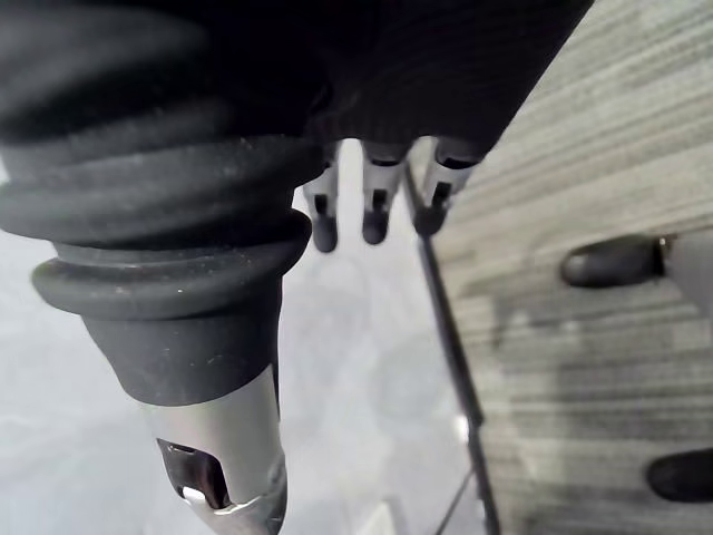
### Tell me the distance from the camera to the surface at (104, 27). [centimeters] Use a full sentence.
The surface at (104, 27) lies at roughly 3.8 cm from the camera.

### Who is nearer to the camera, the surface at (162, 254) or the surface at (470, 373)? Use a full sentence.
The nearer to the camera, of the surface at (162, 254) and the surface at (470, 373), is the surface at (162, 254).

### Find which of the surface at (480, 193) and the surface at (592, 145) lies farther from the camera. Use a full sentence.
Out of the surface at (480, 193) and the surface at (592, 145), the one further from the camera is the surface at (480, 193).

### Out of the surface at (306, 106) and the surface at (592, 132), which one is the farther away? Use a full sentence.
Comparing the surface at (592, 132) and the surface at (306, 106), the more distant object is the surface at (592, 132).

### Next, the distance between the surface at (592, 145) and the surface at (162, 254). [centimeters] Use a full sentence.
The distance separating the surface at (592, 145) and the surface at (162, 254) is roughly 63.5 cm.

